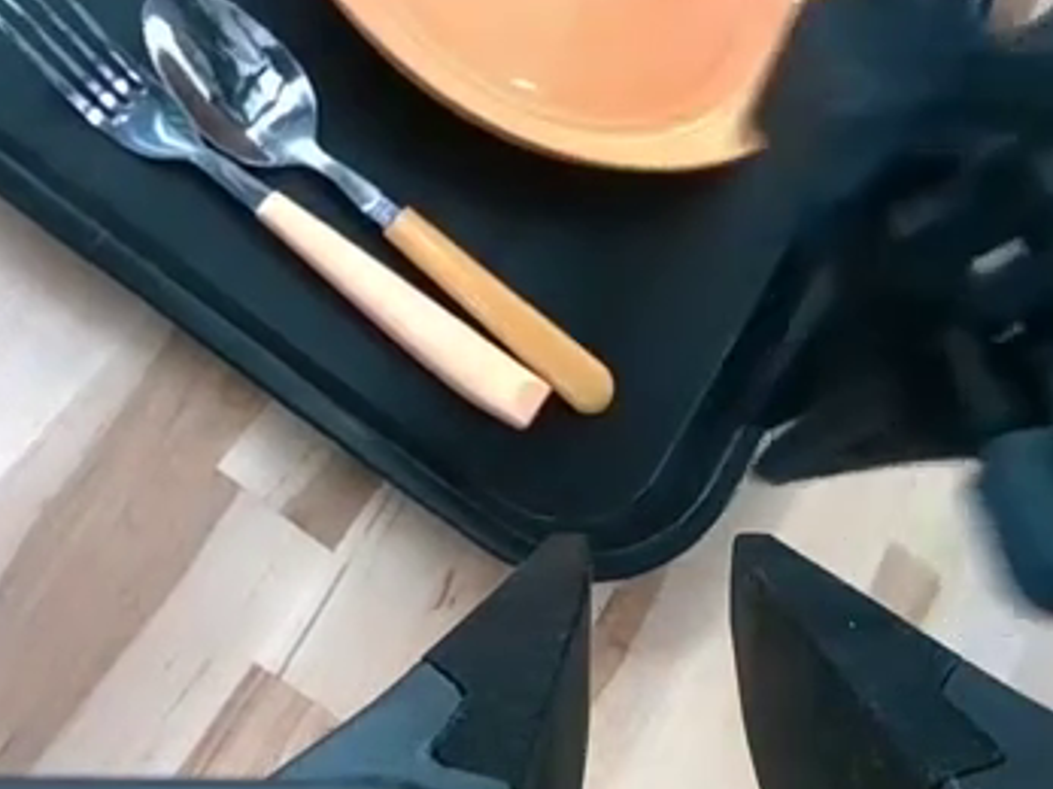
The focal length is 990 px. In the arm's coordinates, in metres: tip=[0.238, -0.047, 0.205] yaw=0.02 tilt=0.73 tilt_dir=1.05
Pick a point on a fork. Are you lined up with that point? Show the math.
Fork: at (95, 77)
Spot straight below the gripper: (318, 644)
Offset right in the image ≈ -0.084 m
Offset up in the image ≈ 0.171 m
Image right, in the arm's axes = (cos(yaw), sin(yaw)) = (cos(0.02), sin(0.02)) = (1.000, 0.020)
Image up, in the arm's axes = (-sin(yaw), cos(yaw)) = (-0.020, 1.000)
Move = offset right · image right + offset up · image up = -0.084 · (1.000, 0.020) + 0.171 · (-0.020, 1.000) = (-0.087, 0.169) m
New position = tip + move = (0.238, -0.047) + (-0.087, 0.169) = (0.151, 0.122) m
Length of the move = √((-0.087)² + 0.169²) = 0.190 m
Lined up (within 0.02 m)? 0.190 ≥ 0.02, so no
